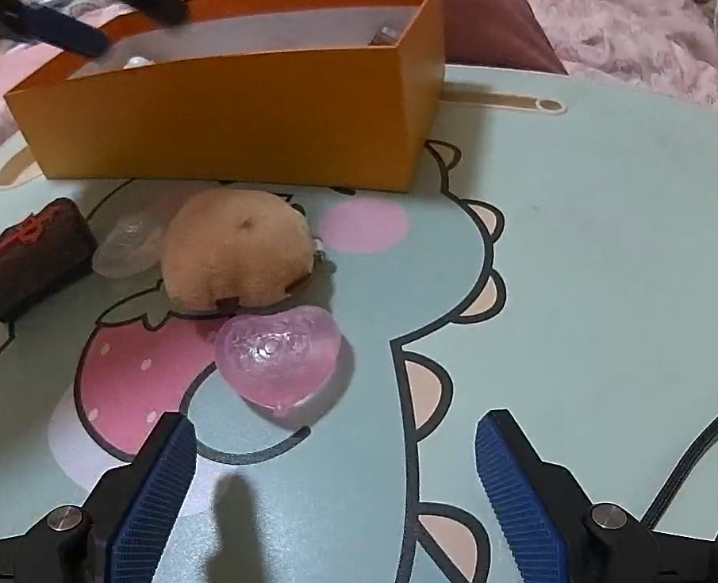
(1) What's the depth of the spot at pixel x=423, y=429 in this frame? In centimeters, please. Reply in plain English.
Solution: From the look of it, the spot at pixel x=423, y=429 is 13.4 centimetres from the camera.
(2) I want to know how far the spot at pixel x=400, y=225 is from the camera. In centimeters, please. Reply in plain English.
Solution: The distance from the camera to the spot at pixel x=400, y=225 comes out to 19.4 centimetres.
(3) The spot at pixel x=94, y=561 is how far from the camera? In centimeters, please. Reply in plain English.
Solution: Looking through the camera, the spot at pixel x=94, y=561 is about 6.1 centimetres away.
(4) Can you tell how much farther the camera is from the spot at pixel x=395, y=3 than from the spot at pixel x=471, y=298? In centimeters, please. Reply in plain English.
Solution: The distance from the camera to the spot at pixel x=395, y=3 exceeds that to the spot at pixel x=471, y=298 by 8.4 centimetres.
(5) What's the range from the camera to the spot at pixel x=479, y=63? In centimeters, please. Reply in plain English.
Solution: Relative to the camera, the spot at pixel x=479, y=63 sits at a depth of 29.9 centimetres.
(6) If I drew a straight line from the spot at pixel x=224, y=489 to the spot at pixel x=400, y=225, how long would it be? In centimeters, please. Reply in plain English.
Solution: Taking depth into account, the spot at pixel x=224, y=489 and the spot at pixel x=400, y=225 are 12.0 centimetres apart.
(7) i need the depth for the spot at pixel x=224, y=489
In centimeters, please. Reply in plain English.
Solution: Seen from the camera, the spot at pixel x=224, y=489 lies at a depth of 12.6 centimetres.
